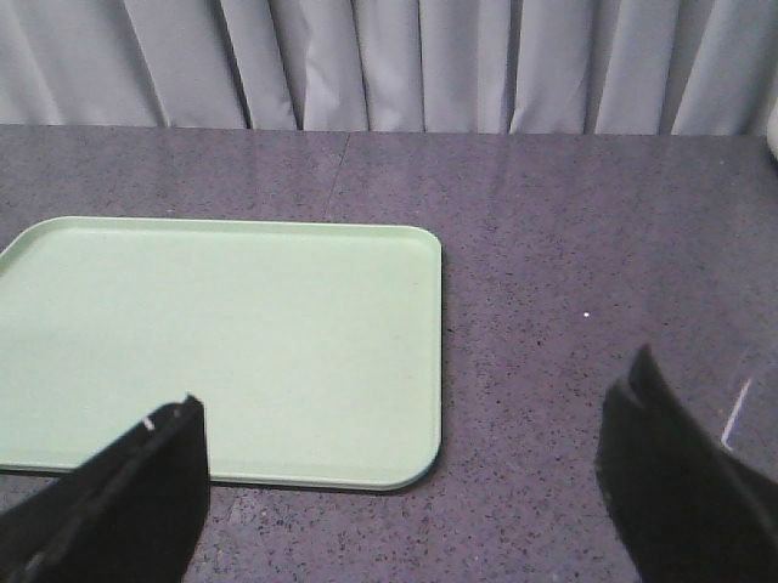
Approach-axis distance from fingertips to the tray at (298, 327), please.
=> about 306 mm
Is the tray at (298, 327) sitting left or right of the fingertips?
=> left
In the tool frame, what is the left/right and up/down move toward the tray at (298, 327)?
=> left by 70 mm, down by 120 mm
